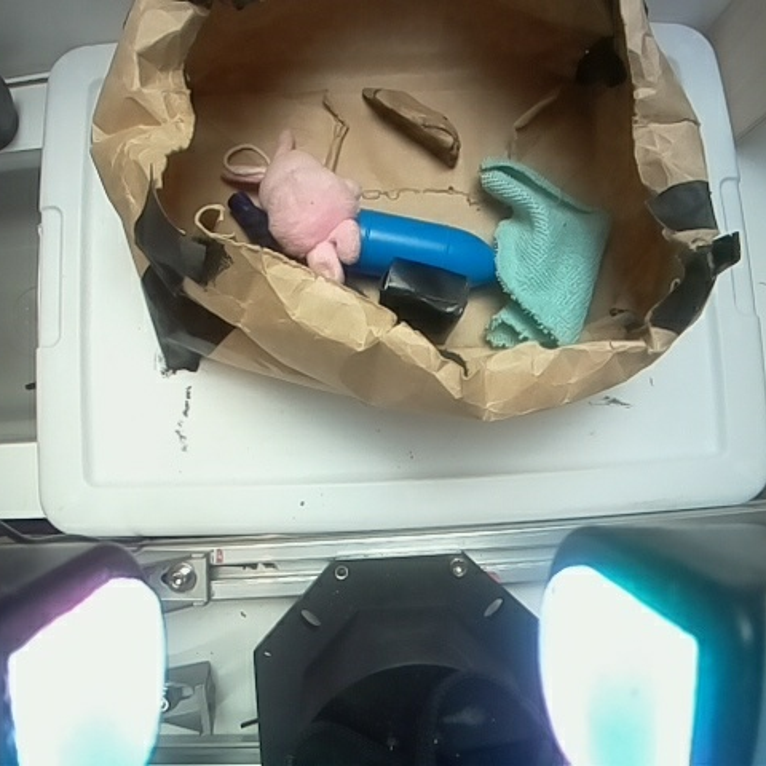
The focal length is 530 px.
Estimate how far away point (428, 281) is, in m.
0.256
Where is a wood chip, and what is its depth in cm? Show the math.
Pixel: (412, 122)
Endpoints: (372, 88), (460, 151)
Apparent size = sqrt((460 - 372)**2 + (151 - 88)**2) = 108 px
True size ~ 6.2 cm
Distance = focal length * true size / apparent size = 530 * 6.2 / 108 = 30.4 cm
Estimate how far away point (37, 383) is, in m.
0.292
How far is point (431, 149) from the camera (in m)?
0.299
